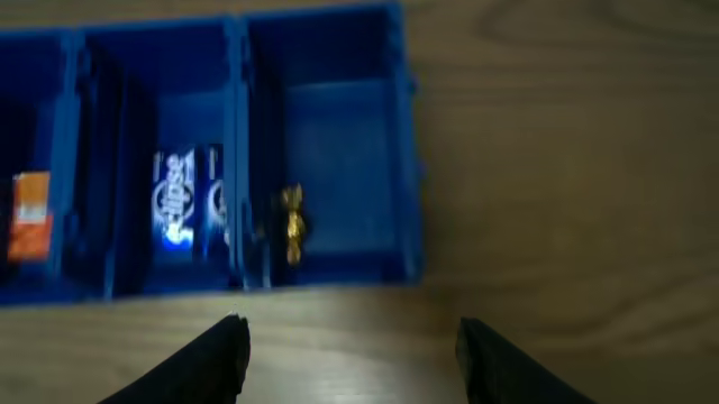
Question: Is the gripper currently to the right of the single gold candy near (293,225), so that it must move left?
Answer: Yes

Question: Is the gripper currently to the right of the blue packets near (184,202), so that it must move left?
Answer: Yes

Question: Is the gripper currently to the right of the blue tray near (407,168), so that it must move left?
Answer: No

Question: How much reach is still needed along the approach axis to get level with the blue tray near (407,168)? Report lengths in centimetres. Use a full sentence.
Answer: The forward distance from the fingertips along the tool axis to the blue tray near (407,168) is 11.3 cm.

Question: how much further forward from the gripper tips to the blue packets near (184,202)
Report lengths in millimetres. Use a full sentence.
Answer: Moving straight along its axis, the tool tip reaches the level of the blue packets near (184,202) after 149 mm.

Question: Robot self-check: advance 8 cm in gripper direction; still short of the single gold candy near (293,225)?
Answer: Yes

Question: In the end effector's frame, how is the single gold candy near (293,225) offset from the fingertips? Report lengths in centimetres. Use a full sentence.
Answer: Go 4.9 cm to the left, 6.4 cm down and 15.3 cm forward.

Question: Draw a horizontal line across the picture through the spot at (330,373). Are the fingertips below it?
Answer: No.

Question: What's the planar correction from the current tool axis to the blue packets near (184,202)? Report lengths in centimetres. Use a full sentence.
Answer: The gripper should go 12.2 cm to the left and 4.4 cm down.

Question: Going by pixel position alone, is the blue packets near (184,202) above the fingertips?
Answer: Yes.

